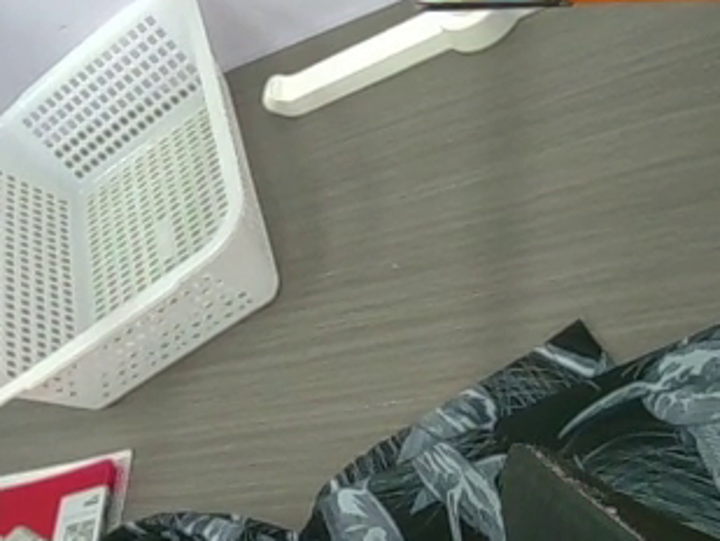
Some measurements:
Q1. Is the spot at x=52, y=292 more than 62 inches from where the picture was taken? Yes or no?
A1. no

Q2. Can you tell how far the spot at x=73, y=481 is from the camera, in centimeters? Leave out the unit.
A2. 68

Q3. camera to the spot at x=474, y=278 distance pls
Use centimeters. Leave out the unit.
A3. 59

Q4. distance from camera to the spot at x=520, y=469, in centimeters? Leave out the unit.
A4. 14

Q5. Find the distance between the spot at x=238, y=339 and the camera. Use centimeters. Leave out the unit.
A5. 67

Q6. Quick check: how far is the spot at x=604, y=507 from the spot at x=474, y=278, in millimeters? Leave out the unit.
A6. 481

